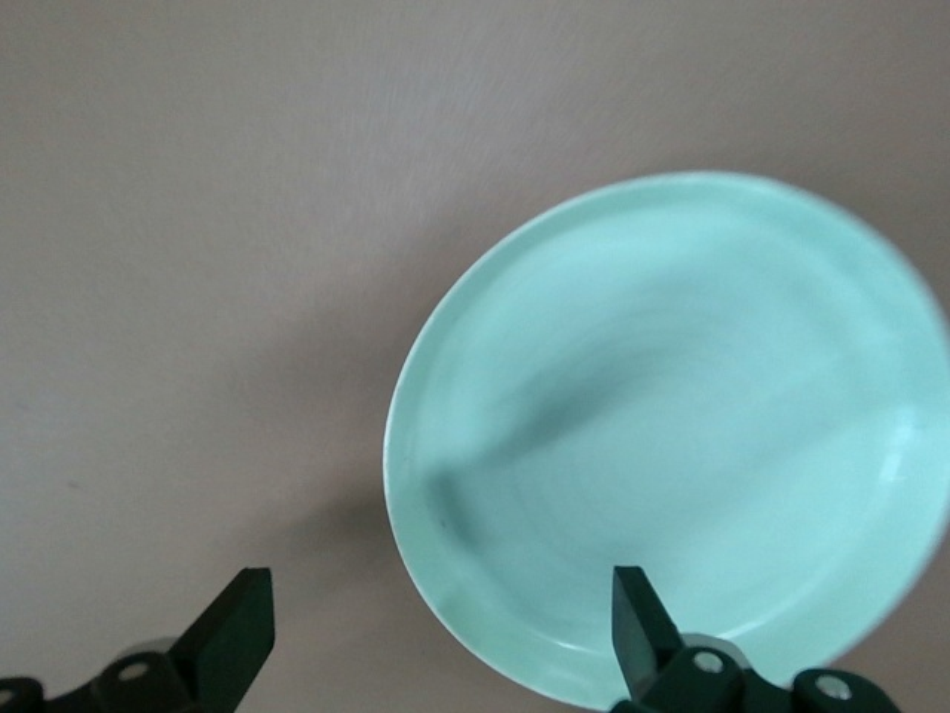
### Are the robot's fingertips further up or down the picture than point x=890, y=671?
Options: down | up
up

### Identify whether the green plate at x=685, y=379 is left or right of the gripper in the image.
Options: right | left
right

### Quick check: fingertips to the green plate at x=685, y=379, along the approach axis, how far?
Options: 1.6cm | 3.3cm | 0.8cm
3.3cm

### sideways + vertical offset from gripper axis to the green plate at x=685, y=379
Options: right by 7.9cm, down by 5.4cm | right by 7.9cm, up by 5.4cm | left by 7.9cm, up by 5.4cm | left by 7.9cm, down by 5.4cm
right by 7.9cm, up by 5.4cm

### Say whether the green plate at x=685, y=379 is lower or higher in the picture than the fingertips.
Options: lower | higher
higher

